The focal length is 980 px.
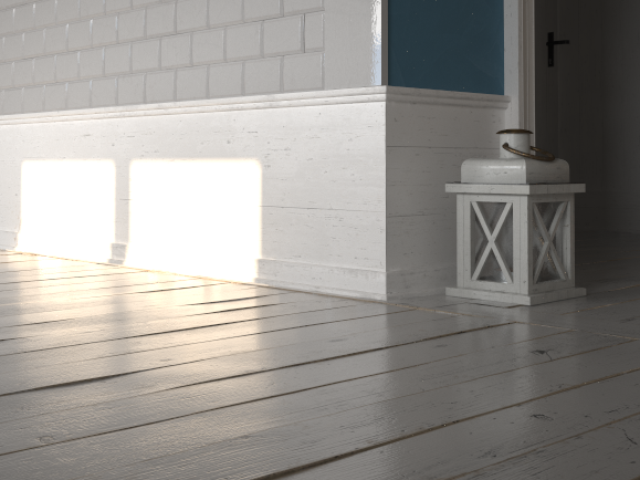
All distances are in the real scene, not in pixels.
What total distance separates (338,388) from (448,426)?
0.29 metres

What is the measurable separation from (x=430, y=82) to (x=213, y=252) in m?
0.97

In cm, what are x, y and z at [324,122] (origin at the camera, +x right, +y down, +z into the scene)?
(1, -35, 290)

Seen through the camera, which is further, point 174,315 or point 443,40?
point 443,40

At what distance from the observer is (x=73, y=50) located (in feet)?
12.9

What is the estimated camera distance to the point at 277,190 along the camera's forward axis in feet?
10.1

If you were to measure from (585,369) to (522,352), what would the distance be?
7.7 inches

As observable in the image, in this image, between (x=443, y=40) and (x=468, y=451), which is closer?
(x=468, y=451)

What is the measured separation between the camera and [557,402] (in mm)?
1583

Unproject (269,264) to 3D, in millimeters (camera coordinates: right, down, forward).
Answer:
(-159, 76, 3095)

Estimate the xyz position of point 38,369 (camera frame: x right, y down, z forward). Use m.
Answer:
(-0.52, 0.23, 1.84)

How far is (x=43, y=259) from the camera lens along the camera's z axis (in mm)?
3936

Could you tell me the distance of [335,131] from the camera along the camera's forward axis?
113 inches

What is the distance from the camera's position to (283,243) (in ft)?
10.0

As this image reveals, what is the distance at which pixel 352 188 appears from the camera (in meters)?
2.83

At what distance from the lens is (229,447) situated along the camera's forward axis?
52.7 inches

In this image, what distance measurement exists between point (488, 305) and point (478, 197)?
0.32 meters

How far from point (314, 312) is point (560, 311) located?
2.09ft

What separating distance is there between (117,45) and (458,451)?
2731mm

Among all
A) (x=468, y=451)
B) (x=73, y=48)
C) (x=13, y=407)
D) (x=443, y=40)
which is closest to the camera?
(x=468, y=451)

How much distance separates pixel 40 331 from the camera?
228cm

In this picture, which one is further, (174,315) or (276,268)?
(276,268)

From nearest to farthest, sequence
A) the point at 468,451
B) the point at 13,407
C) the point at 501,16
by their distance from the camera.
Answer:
the point at 468,451 < the point at 13,407 < the point at 501,16
